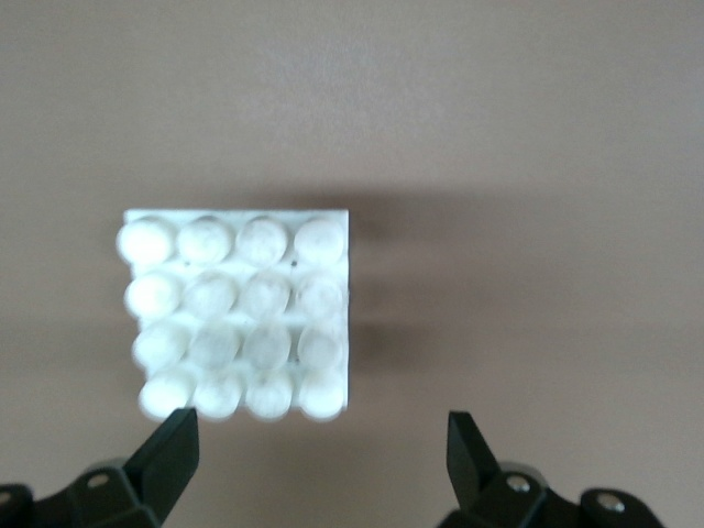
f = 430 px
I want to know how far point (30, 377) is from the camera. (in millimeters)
It's roughly 277 millimeters from the lens.

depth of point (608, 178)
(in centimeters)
Looks like 24.8 centimeters.

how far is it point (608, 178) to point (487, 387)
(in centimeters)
roughly 15.0 centimeters

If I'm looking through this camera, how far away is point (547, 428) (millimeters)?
I'd say 293 millimeters.

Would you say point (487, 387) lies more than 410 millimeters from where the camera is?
no

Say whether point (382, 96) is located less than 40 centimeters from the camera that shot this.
yes

